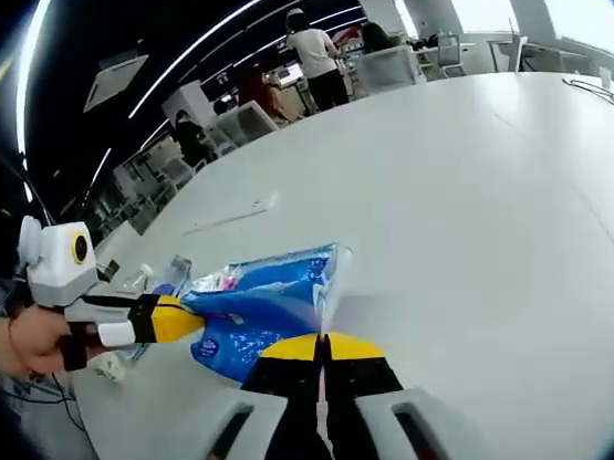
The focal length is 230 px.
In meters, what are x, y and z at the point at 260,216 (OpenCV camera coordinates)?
(-0.079, -0.024, 0.391)

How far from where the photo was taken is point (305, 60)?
204.8 centimetres

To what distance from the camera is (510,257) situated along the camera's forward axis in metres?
0.14

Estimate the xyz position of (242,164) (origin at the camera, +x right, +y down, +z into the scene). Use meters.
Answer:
(-0.217, -0.221, 0.743)

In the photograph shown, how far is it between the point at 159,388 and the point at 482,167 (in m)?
0.50

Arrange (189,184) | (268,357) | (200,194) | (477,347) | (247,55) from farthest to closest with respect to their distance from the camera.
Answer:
(247,55) > (189,184) > (200,194) > (477,347) > (268,357)

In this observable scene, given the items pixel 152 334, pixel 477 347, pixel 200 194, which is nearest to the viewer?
pixel 477 347

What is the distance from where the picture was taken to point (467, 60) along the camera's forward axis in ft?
5.78

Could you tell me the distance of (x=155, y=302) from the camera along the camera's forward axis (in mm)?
172

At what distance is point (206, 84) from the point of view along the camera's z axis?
3.02 metres

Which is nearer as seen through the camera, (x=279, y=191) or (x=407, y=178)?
(x=407, y=178)

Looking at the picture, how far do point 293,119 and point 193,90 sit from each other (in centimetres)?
494.3

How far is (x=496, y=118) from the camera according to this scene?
0.956ft

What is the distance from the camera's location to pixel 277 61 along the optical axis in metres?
2.63

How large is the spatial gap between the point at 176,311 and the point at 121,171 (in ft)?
19.77

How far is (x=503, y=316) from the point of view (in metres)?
0.12

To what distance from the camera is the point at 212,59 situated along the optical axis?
14.212 feet

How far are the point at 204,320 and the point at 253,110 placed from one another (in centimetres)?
153.4

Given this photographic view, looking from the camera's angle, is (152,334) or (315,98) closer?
(152,334)

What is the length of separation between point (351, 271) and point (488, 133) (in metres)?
0.33

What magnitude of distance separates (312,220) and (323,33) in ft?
8.63

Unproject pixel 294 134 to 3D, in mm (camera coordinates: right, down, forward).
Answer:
(-42, -318, 729)

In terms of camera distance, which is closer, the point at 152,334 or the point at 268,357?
the point at 268,357
